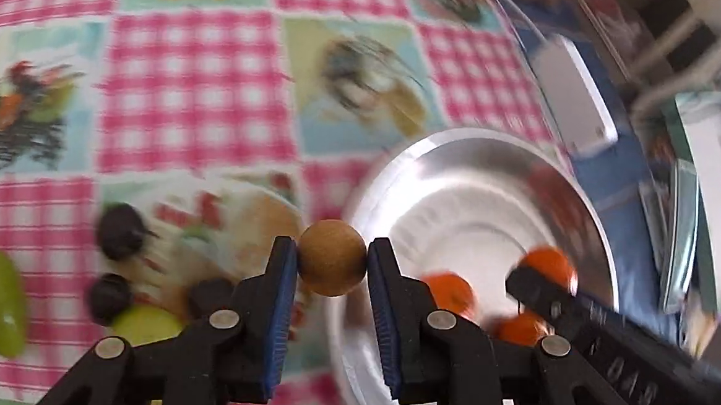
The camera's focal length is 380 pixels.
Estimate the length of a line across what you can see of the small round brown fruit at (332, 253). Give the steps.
True size ≈ 2.7 cm
Opposite edges: (332, 219), (332, 296)
Size in pixels = 296 - 219 = 77 px
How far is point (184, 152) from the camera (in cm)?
21.3
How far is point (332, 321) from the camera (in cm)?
16.5
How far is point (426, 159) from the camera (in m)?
0.230
